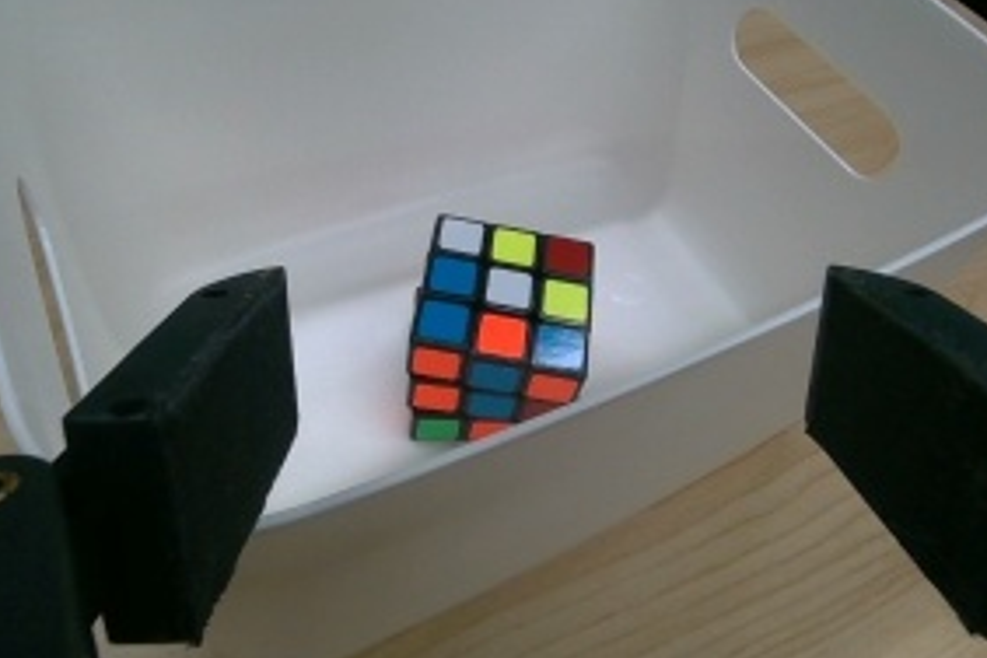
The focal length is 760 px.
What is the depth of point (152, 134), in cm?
25.3
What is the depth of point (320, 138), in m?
0.291
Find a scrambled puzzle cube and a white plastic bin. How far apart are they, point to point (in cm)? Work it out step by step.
Scrambled puzzle cube: at (502, 316), depth ≈ 24.2 cm
White plastic bin: at (260, 71), depth ≈ 25.8 cm
Difference in the image plane ≈ 11.6 cm
Depth difference = 25.8 − 24.2 = 1.6 cm
Straight-line distance = √(difference in the image plane² + depth difference²) = √(11.6² + 1.6²) = 11.7 cm
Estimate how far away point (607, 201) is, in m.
0.358
